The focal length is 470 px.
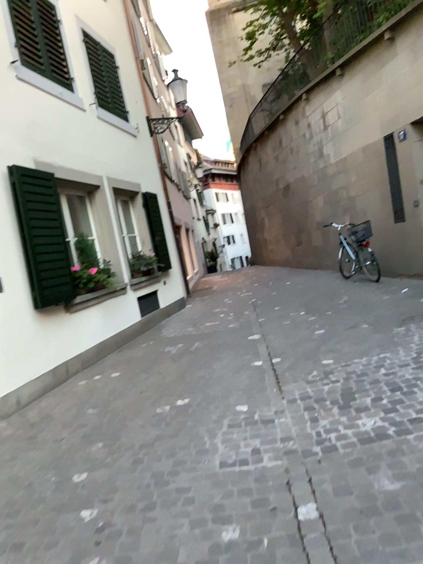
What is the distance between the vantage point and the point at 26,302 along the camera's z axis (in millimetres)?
4832

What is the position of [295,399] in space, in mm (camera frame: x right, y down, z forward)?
(658, 955, 3641)

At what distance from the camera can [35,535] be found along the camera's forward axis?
2.36 m

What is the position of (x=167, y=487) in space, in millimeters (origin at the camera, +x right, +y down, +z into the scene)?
(-241, 1182, 2625)

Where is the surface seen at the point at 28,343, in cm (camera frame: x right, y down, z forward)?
(-184, 69, 474)

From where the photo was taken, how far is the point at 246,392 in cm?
400

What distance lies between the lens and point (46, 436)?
366 cm

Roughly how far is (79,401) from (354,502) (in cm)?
290

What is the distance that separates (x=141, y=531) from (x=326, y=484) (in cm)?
95

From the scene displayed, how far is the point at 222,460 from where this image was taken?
9.34 ft

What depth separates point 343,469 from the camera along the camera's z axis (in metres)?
2.50

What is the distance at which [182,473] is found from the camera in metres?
2.75

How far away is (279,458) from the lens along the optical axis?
276 cm

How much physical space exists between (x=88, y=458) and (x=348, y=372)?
7.11 feet

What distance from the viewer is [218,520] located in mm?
2242
